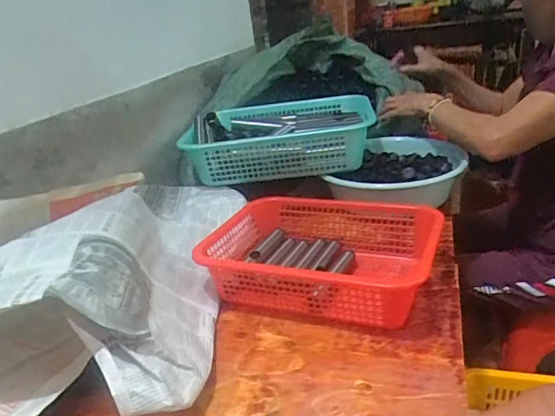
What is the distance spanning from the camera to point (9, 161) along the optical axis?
0.65 m

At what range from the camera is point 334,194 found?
863 mm

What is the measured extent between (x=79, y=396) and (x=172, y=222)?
346mm

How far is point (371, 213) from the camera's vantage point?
0.79 m

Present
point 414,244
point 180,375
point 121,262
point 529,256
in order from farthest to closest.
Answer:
1. point 529,256
2. point 414,244
3. point 121,262
4. point 180,375

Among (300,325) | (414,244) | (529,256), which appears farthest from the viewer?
(529,256)

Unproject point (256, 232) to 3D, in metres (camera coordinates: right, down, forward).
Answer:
(-0.037, 0.041, 0.816)

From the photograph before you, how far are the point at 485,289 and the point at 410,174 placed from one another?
283 millimetres

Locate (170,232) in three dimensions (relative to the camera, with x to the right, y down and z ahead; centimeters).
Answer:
(-18.6, 4.2, 82.8)

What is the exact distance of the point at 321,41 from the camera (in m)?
1.11

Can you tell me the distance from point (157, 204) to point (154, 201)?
0.01 metres

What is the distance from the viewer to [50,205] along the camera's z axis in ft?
2.32

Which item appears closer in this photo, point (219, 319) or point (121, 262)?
point (121, 262)

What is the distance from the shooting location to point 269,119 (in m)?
1.01

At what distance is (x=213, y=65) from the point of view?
40.60 inches

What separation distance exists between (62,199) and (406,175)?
0.58 m

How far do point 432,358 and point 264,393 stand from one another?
0.20 metres

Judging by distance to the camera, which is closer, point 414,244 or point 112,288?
point 112,288

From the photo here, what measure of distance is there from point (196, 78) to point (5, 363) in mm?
651

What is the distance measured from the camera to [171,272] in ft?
2.35

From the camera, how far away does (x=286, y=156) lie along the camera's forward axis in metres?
0.89

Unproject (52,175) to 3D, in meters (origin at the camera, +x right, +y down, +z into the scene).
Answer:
(-0.343, -0.049, 0.727)
